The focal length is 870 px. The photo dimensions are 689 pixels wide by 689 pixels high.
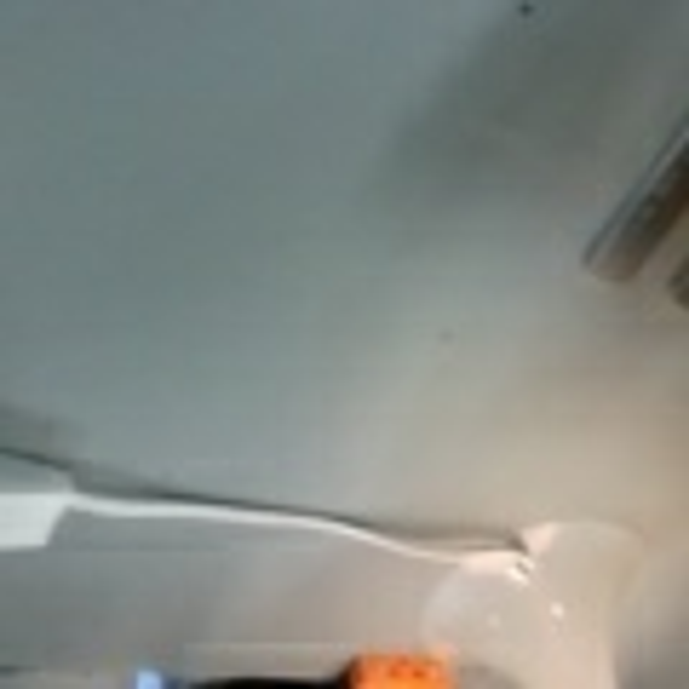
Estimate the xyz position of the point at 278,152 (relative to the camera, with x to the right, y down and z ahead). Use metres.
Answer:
(-0.030, -0.070, 0.269)

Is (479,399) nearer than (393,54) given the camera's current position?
No

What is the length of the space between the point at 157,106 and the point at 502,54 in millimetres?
105

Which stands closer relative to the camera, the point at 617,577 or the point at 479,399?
the point at 479,399

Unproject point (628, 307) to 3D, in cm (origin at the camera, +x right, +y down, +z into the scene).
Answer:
(10.1, -2.8, 35.2)

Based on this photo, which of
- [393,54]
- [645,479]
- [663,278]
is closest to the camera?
[393,54]

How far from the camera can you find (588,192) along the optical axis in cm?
31.0

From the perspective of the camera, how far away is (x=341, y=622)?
44.4 cm

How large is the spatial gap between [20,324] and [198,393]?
66mm

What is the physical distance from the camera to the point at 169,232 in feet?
0.910

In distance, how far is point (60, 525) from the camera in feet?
1.144

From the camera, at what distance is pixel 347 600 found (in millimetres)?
433

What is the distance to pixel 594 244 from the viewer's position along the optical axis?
12.81 inches

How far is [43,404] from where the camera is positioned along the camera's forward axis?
308mm

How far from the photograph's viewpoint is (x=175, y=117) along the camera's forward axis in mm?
255

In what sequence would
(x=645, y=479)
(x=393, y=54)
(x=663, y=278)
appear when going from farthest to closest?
(x=645, y=479) → (x=663, y=278) → (x=393, y=54)

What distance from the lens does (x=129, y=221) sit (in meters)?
0.271

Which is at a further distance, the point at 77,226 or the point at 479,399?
the point at 479,399

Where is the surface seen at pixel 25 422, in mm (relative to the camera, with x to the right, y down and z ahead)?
(-124, 16, 311)

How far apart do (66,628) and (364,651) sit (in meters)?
0.156

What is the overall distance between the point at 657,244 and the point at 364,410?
0.426 feet

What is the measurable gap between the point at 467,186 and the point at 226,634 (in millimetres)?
251

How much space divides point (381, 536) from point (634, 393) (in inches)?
5.13
